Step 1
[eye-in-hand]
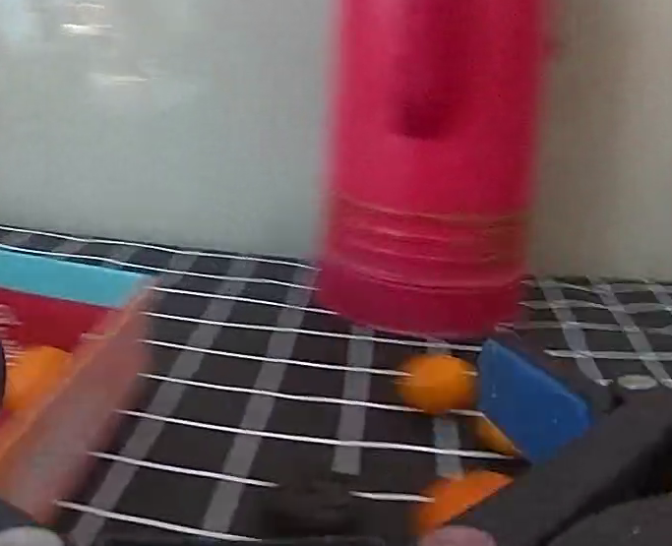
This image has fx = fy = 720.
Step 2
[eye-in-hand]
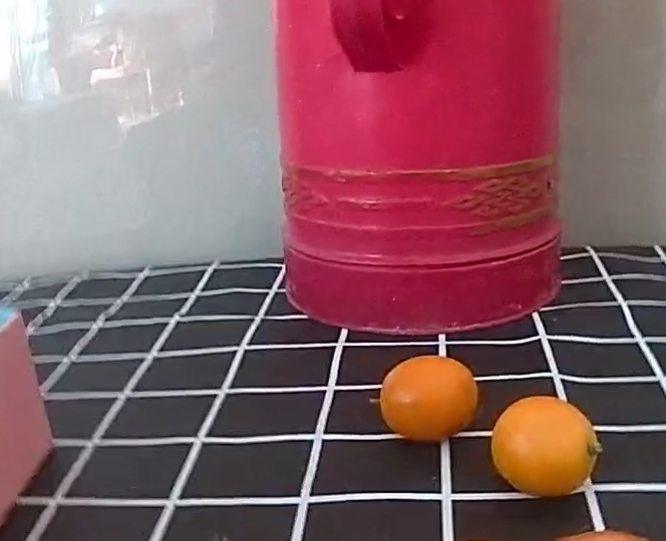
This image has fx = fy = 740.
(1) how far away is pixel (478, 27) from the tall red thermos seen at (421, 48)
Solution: 27 mm
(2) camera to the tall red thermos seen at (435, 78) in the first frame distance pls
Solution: 388 mm
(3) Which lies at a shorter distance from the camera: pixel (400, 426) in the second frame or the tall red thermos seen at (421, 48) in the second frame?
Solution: pixel (400, 426) in the second frame
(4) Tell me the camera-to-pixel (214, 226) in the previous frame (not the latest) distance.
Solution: 593 mm
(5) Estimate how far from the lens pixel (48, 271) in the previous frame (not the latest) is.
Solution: 357 mm
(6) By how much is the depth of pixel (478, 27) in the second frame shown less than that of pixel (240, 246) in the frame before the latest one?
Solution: 287 mm
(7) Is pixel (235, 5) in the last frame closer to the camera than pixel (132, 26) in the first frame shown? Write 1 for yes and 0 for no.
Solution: 1
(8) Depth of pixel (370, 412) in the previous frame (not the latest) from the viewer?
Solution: 363 mm
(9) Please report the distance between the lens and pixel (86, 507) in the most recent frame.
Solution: 239 mm
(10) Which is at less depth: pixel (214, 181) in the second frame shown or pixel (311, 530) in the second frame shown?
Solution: pixel (311, 530) in the second frame shown
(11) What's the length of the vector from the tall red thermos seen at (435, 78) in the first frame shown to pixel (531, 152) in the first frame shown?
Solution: 98 mm
